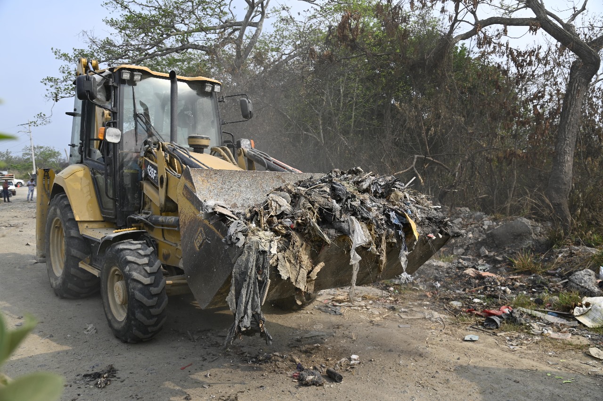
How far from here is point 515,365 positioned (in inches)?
165

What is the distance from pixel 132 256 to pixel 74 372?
3.67 ft

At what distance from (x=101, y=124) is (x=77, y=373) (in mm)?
3260

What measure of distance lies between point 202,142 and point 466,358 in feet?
12.4

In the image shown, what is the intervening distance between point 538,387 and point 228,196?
10.4 feet

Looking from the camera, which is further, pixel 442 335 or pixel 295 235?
pixel 442 335

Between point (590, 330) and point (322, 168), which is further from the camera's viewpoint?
point (322, 168)

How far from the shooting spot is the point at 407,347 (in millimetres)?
4570

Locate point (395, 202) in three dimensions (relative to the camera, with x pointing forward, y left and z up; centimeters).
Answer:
(445, -90, -2)

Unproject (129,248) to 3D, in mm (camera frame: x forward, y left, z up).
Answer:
(4594, 1706, -477)

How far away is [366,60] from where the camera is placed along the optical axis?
11188 millimetres

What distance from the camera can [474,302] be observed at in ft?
19.7

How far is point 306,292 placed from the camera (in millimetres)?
3979

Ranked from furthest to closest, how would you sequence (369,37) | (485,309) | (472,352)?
(369,37), (485,309), (472,352)

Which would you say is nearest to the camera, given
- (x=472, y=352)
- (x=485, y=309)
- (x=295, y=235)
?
(x=295, y=235)

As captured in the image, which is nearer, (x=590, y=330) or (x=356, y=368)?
(x=356, y=368)

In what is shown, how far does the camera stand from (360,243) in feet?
12.4

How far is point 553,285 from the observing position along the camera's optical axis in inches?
251

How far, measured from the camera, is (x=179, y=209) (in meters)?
4.41

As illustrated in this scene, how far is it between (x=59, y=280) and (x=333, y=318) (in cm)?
369

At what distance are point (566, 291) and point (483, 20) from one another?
19.5 feet

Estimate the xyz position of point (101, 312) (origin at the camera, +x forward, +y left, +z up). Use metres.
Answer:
(5.65, 2.44, -1.37)

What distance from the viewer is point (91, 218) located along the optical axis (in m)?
5.75
